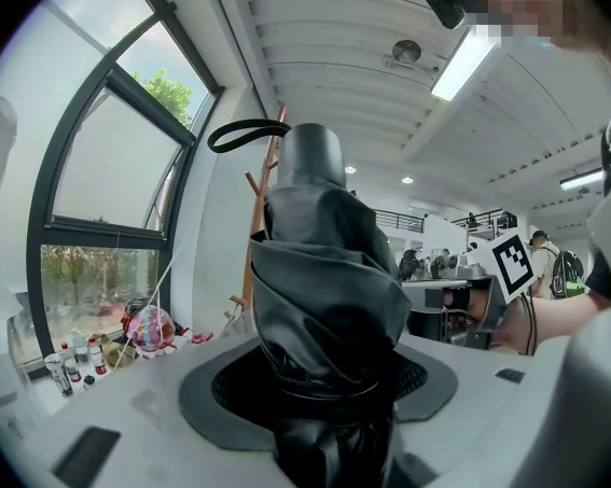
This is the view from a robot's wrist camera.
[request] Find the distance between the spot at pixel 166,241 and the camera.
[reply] Around 1.032 m
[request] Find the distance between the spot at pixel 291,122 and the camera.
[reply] Around 2.015 m
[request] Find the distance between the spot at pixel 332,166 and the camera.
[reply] Around 0.090 m
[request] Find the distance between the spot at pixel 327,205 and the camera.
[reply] Around 0.074 m
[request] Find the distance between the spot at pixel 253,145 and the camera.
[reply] Around 1.072 m
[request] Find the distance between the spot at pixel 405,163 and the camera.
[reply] Around 2.106 m
